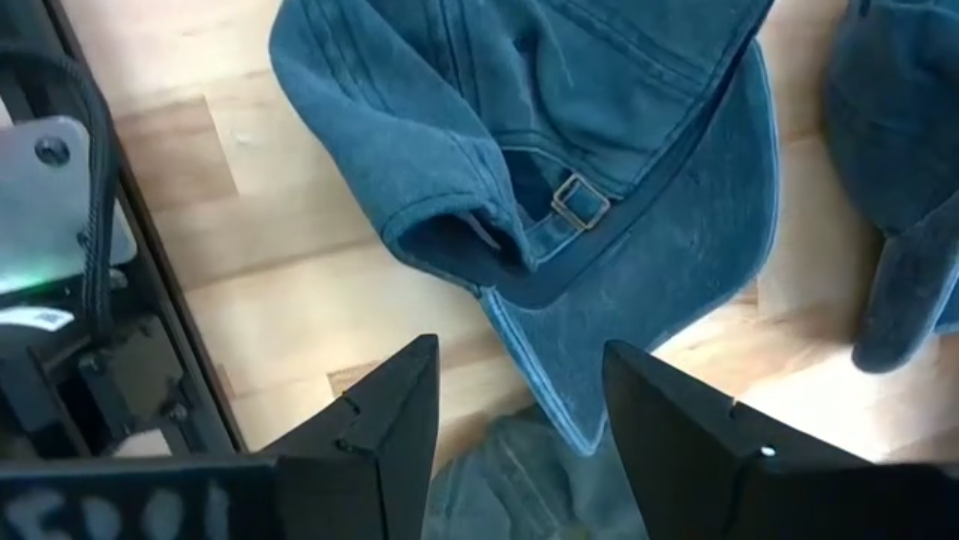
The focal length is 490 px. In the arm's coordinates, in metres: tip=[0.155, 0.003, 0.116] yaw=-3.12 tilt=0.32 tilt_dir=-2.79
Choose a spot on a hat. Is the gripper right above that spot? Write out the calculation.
Hat: pixel (544, 129)
Where the gripper would land: (428, 255)
Offset right in the picture ≈ 0.048 m
Offset up in the picture ≈ 0.054 m
Picture right, in the arm's axes = (cos(yaw), sin(yaw)) = (cos(-3.12), sin(-3.12)) = (-1.000, -0.022)
Picture up, in the arm's axes = (-sin(yaw), cos(yaw)) = (0.022, -1.000)
Move = offset right × picture right + offset up × picture up = 0.048 × (-1.000, -0.022) + 0.054 × (0.022, -1.000) = (-0.047, -0.055) m
Goal = tip + move = (0.155, 0.003) + (-0.047, -0.055) = (0.108, -0.052) m
Length of the move = √((-0.047)² + (-0.055)²) = 0.072 m
Lined up (within 0.02 m)? 0.072 ≥ 0.02, so no
